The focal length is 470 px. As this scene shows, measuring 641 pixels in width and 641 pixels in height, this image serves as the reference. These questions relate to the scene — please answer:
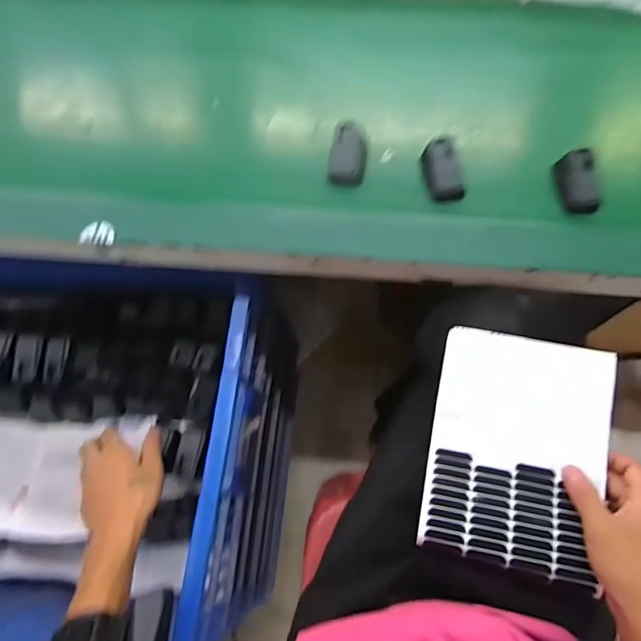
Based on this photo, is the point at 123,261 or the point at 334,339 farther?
the point at 334,339

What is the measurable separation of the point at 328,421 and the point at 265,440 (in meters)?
0.39

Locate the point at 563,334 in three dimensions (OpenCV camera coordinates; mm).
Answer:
(398, 23, 720)

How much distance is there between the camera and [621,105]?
1.31 meters

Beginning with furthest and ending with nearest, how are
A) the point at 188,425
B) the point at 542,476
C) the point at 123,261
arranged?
the point at 188,425 → the point at 123,261 → the point at 542,476

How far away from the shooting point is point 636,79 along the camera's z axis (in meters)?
1.26

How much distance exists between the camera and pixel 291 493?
44.96 inches

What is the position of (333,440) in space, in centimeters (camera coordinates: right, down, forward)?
(3.9, 27.5, 113.3)

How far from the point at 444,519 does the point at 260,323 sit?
1.241ft

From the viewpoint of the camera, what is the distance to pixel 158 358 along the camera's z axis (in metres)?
0.76

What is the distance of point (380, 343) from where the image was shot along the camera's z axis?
1.10 metres

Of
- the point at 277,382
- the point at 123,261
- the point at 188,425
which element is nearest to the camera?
the point at 123,261

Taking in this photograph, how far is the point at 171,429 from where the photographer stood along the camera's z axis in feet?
2.28

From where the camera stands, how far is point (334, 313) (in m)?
1.18

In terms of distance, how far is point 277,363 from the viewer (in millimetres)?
834

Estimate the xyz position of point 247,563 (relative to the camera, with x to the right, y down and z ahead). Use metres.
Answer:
(-0.095, 0.339, 0.722)

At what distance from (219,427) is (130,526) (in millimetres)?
120

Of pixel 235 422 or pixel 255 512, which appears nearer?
pixel 235 422

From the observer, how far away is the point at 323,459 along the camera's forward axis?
1.13 meters

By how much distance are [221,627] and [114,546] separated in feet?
0.66

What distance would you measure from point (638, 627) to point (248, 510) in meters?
0.50

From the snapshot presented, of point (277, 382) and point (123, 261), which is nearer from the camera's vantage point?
point (123, 261)

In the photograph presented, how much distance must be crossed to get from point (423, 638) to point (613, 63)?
1636mm
